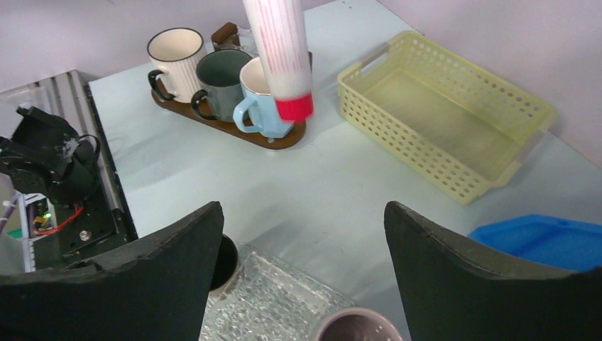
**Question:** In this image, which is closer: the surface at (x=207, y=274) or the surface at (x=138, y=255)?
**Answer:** surface at (x=138, y=255)

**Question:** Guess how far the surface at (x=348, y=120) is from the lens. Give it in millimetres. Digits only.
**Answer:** 561

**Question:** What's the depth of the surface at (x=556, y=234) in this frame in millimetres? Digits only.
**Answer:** 355

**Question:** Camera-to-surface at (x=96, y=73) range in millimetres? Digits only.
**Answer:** 660

